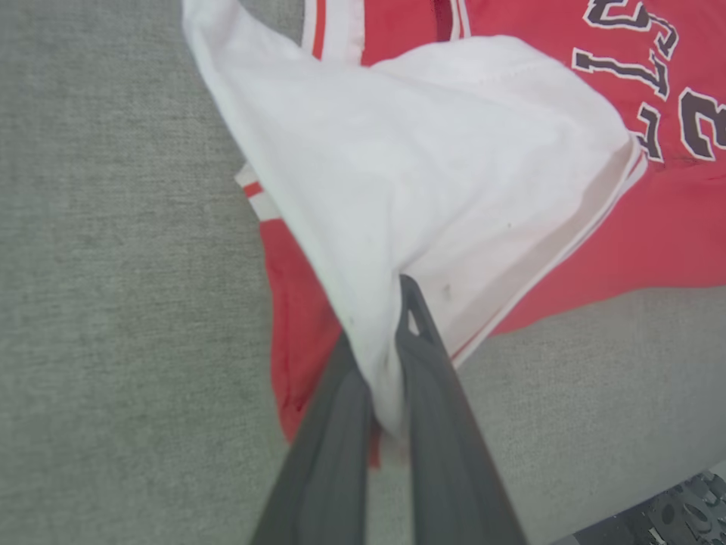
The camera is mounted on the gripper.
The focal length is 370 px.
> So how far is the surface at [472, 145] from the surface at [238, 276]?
0.100 m
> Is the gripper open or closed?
Closed on white fabric
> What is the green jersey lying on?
The jersey is red, not green, and it's lying on a grey fabric-like surface.
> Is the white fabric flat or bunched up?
The white fabric is bunched up where the gripper pinches it.
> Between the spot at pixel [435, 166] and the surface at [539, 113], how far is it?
0.060 m
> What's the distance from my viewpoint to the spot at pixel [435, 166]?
0.133 m
